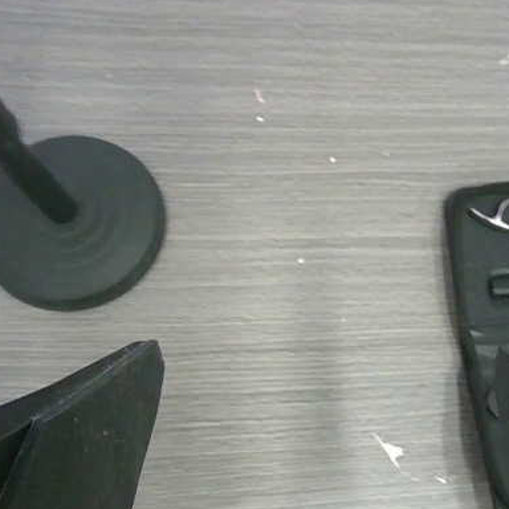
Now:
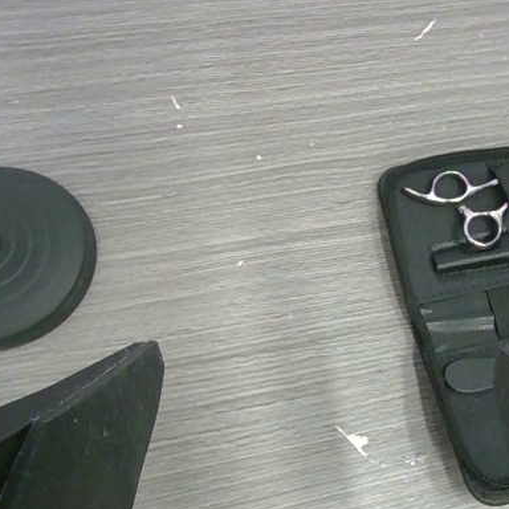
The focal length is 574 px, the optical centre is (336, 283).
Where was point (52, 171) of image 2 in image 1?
[133, 147]
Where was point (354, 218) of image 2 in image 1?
[418, 232]
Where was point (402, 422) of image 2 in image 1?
[438, 439]
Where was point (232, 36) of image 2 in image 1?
[322, 38]
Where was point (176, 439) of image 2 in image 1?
[219, 422]
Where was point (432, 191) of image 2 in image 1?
[498, 216]
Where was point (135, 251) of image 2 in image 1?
[203, 234]
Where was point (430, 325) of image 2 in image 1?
[478, 348]
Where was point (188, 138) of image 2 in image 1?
[267, 132]
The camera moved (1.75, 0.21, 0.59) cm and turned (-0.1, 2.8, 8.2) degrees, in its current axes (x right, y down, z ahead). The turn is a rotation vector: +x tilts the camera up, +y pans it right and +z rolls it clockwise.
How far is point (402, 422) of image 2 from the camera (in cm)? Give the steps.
Match in image 1: (438, 439)
Lens distortion: small
With the camera's turn undone = (438, 439) rotated by (0.1, -2.8, -8.2) degrees = (430, 423)
Shift in x = 430 - 402 = 28 px
Pixels from centre = 430 - 336 = 94 px
Depth = (focal length * move right - pixels from centre * move ahead) / shift = (574 * 1.75 - 94 * 0.59) / 28 = (1004.5 - 55.46) / 28 = 949.04 / 28 = 33.9 cm
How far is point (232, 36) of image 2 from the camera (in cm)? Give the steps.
Match in image 1: (322, 38)
Lens distortion: small
With the camera's turn undone = (322, 38) rotated by (0.1, -2.8, -8.2) degrees = (259, 42)
Shift in x = 259 - 232 = 27 px
Pixels from centre = 259 - 336 = -77 px
Depth = (focal length * move right - pixels from centre * move ahead) / shift = (574 * 1.75 - (-77) * 0.59) / 27 = (1004.5 - (-45.43)) / 27 = 1049.93 / 27 = 38.9 cm
